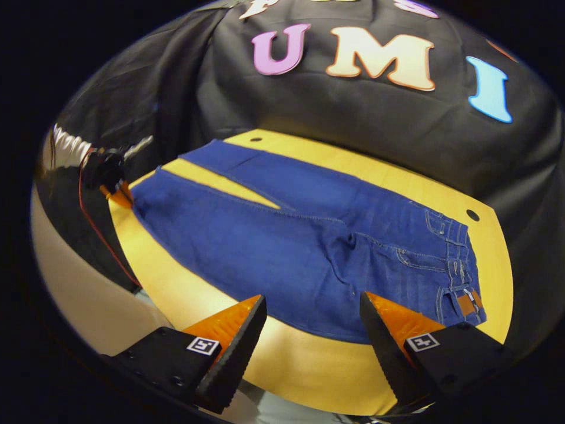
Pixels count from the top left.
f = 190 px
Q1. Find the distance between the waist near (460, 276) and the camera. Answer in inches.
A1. Roughly 8.5 in from the viewpoint.

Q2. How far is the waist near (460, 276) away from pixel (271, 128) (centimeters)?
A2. Roughly 86.9 cm.

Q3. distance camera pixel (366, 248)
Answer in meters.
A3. Pixel (366, 248) sits about 0.294 m away.

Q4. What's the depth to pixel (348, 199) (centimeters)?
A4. Roughly 40.1 cm.

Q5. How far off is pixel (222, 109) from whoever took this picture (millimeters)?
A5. It's 805 mm away.

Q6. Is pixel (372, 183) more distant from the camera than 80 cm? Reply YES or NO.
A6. NO

